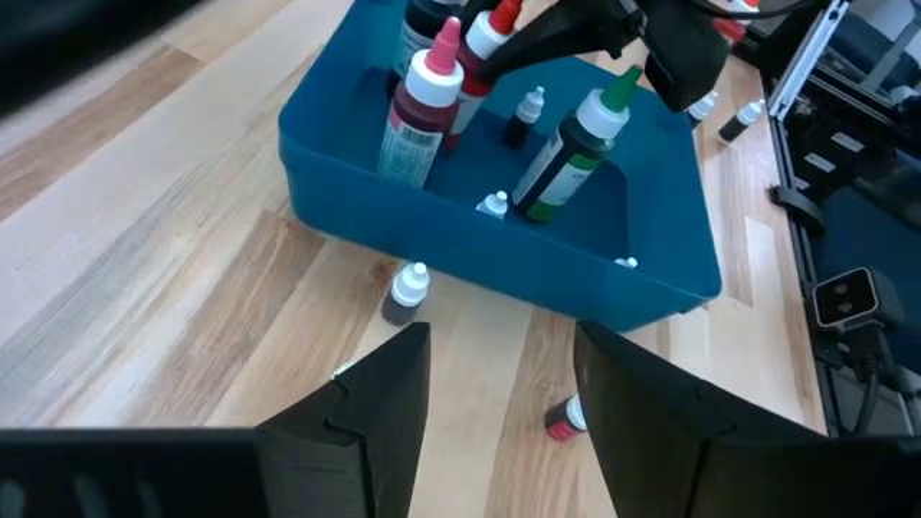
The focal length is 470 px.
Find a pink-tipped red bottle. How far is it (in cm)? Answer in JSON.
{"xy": [423, 107], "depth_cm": 23.4}
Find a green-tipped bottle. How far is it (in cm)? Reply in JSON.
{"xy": [577, 148], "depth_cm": 27.5}
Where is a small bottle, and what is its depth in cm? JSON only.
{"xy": [515, 131], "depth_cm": 36.0}
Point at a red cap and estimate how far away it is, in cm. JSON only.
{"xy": [500, 26], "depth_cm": 26.1}
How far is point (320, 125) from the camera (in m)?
0.286
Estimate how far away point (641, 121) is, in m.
0.372
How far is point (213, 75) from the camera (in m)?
0.309
